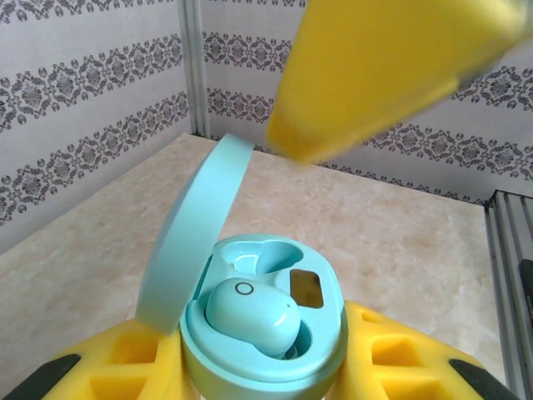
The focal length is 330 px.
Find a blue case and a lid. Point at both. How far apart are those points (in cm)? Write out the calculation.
Blue case: at (332, 337), depth ≈ 7.0 cm
Lid: at (187, 250), depth ≈ 5.6 cm
Gap across the image ≈ 3.5 cm
Depth gap = 7.0 - 5.6 = 1.4 cm
Distance = sqrt(gap across the image^2 + depth gap^2) = sqrt(3.5^2 + 1.4^2) = 3.8 cm
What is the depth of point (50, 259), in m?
0.504
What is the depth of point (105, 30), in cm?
58.8
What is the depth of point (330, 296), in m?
0.082
